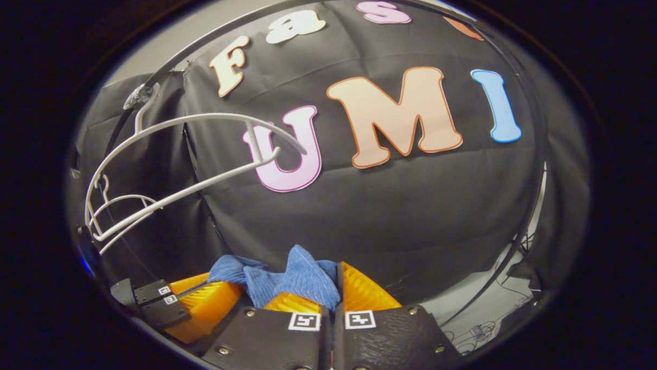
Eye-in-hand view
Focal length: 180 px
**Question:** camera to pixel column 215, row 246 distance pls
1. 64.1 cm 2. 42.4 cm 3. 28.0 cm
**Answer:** 1.

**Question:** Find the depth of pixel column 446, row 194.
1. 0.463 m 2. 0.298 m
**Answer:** 1.

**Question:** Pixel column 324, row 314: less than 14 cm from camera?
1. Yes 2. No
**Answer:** 1.

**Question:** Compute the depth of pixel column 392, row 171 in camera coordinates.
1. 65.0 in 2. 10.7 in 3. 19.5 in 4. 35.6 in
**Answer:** 3.

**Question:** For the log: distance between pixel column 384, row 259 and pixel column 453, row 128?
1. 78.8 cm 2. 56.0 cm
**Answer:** 2.

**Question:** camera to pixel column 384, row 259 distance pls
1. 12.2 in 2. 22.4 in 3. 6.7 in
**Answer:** 2.

